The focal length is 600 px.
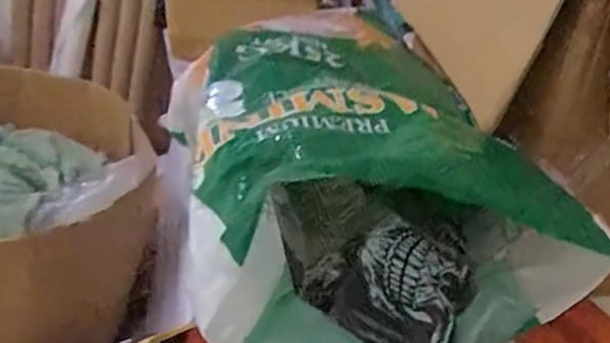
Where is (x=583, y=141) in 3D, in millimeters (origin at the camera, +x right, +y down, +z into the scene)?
(267, -28, 557)

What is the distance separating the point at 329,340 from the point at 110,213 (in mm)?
866

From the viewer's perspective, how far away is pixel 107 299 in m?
1.46

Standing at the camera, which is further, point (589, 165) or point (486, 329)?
point (589, 165)

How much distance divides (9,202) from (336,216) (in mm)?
985

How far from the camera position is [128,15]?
2073 millimetres

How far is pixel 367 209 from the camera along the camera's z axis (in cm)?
55.6

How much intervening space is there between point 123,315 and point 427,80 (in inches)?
43.35

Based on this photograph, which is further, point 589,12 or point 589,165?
point 589,165

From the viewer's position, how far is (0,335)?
151.9 cm

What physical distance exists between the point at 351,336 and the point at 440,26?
75.7 centimetres

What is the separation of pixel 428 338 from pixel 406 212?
0.400ft

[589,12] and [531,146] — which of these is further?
[531,146]

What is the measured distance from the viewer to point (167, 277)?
142.8 centimetres

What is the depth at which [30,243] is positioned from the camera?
134.9 centimetres

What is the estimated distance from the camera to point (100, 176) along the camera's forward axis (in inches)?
54.22

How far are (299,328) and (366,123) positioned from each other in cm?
18.0

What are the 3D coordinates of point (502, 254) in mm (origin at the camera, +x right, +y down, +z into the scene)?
(196, 83, 577)

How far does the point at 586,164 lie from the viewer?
1.868 feet

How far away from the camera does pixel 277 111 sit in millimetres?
504

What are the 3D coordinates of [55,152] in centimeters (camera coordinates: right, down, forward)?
(-60.4, -4.1, 154.9)
